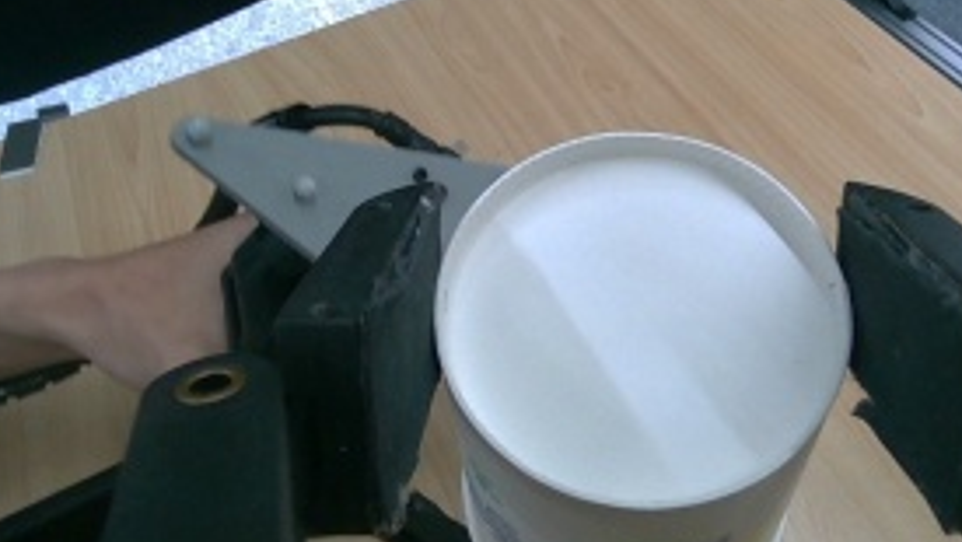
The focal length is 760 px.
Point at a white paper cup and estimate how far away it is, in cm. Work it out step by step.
Pixel: (641, 312)
Opposite edges: (446, 374), (841, 374)
Size in pixels = 841 − 446 = 395 px
Physical size ≈ 4.5 cm
Distance = focal length × physical size / size in pixels = 760 × 4.5 / 395 = 8.7 cm
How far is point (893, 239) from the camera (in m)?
0.088
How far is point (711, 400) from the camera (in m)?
0.085
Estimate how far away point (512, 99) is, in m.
0.513
